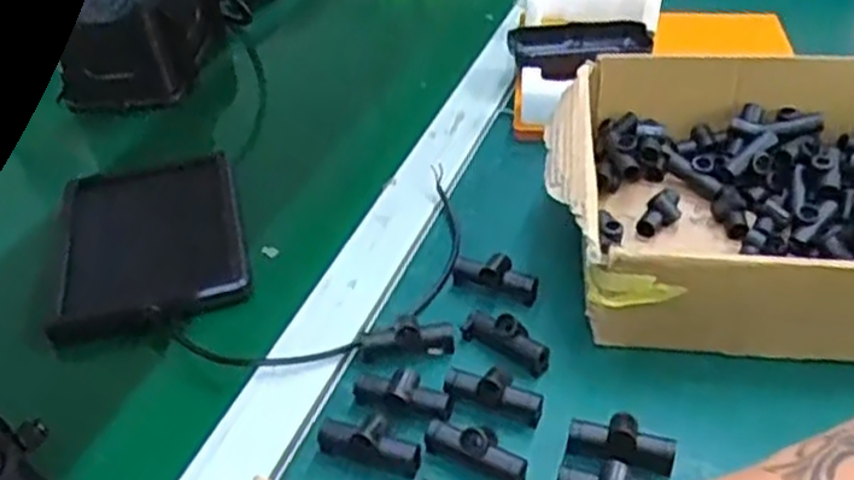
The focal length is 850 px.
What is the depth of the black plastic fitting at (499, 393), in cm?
42.9
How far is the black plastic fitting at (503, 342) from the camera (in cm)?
45.8
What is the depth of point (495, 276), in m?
0.487
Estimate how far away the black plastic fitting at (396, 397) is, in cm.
42.5
